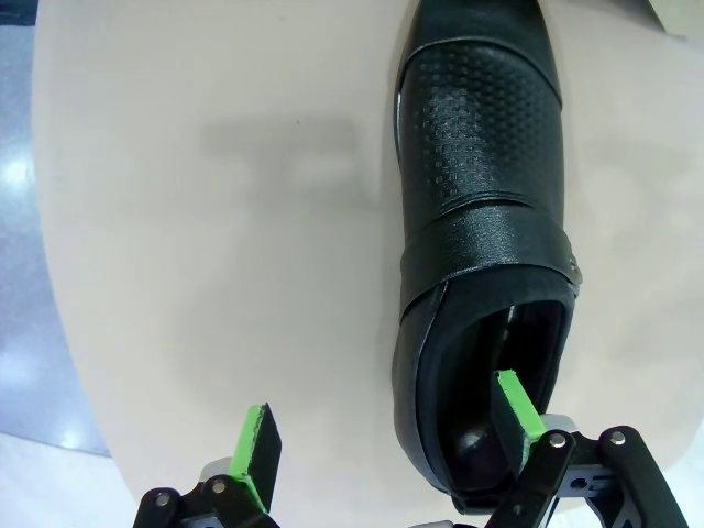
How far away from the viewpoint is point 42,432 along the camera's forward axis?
1305 millimetres

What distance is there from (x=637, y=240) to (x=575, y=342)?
0.085 meters

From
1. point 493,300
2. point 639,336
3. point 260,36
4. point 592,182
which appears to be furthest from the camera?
point 639,336

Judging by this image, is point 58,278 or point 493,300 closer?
point 493,300

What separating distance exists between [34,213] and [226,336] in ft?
4.170

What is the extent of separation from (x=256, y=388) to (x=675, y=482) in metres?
0.541

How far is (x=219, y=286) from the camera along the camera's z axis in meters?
0.215

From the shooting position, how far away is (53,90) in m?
0.163

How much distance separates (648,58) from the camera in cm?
18.3

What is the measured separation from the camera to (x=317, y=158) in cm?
19.5

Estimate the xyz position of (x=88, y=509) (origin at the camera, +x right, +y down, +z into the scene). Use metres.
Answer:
(-1.401, 1.159, 1.470)

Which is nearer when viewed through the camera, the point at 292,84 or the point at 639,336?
the point at 292,84

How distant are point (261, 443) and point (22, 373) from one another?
5.778 ft

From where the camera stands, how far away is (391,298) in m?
0.227

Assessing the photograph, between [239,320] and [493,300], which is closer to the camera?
[493,300]

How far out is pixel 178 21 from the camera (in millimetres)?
161

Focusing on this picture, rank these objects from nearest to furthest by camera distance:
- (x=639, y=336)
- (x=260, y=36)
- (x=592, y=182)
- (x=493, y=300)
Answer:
(x=493, y=300) < (x=260, y=36) < (x=592, y=182) < (x=639, y=336)

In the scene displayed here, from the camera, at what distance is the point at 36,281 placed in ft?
3.482

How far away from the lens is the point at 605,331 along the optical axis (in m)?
0.253

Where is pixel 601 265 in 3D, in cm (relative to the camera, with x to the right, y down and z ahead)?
(16.1, -1.3, 23.3)

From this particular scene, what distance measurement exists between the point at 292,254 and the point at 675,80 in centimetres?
29.0

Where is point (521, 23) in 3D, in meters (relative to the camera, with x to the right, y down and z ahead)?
(0.074, -0.120, 0.145)
